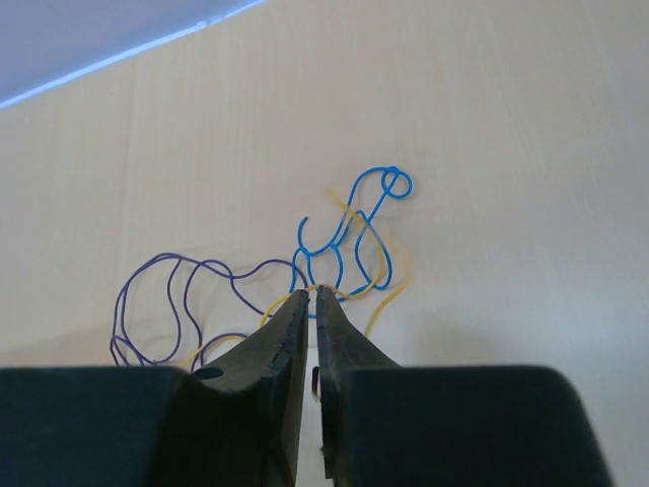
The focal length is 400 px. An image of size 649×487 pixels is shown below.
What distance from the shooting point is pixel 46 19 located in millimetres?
353

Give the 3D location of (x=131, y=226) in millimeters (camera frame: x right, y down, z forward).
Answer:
(-161, -16, 329)

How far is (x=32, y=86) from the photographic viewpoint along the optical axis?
42.6 cm

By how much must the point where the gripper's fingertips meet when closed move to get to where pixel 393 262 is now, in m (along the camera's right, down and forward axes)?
(0.046, -0.010, 0.094)

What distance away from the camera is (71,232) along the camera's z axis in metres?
0.352

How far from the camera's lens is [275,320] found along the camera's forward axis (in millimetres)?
110

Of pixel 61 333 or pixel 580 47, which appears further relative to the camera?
pixel 61 333

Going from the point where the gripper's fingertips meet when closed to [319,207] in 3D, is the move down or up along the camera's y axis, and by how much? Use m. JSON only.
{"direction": "up", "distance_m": 0.046}

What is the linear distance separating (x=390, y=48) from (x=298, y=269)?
0.563 ft

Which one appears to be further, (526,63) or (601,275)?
(526,63)

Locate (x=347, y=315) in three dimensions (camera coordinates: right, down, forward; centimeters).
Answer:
(1.3, 4.2, 24.5)

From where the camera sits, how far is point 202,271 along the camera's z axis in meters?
0.291

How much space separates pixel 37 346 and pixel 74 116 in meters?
0.225

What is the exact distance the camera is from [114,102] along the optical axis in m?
0.382

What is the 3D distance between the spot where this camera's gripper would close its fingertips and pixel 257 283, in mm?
131

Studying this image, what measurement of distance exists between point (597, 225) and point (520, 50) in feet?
0.402

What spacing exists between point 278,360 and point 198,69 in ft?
1.118

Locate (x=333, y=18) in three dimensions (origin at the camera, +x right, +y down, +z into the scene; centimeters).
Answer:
(0.5, -17.9, 31.3)

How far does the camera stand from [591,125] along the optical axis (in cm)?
22.5

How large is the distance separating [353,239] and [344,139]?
74 mm

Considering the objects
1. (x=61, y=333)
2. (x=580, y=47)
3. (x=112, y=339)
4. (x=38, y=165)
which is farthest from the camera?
(x=38, y=165)

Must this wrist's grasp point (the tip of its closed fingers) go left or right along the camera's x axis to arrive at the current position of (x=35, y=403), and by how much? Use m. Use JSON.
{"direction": "left", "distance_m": 0.019}

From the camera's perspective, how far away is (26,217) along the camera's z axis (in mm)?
381

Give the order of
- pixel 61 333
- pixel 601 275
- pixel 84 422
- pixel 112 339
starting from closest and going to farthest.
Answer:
1. pixel 84 422
2. pixel 601 275
3. pixel 112 339
4. pixel 61 333

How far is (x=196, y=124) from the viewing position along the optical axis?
0.335 metres

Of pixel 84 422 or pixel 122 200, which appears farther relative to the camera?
pixel 122 200

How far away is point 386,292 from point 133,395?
0.214m
